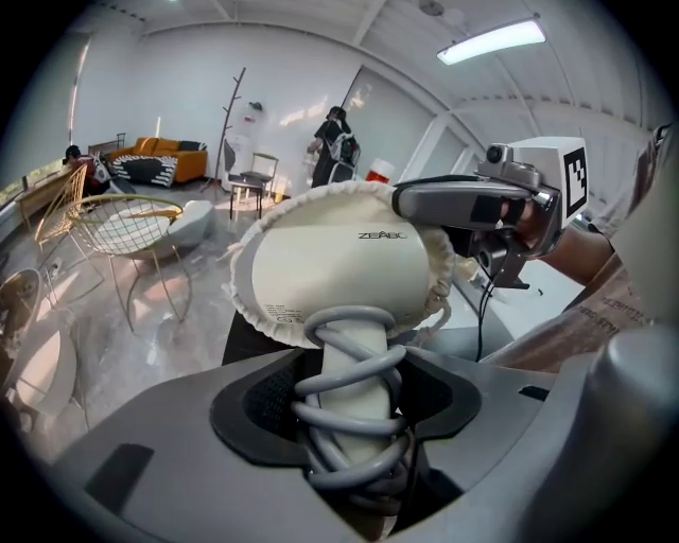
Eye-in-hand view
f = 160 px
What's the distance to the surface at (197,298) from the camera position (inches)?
31.4 in or so.
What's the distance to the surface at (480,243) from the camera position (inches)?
5.5 in or so.
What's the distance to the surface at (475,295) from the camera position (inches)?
21.4 in or so.
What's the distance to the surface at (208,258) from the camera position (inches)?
41.6 in or so.
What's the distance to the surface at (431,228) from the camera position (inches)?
4.2 in or so.
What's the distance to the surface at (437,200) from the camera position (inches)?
3.7 in or so.
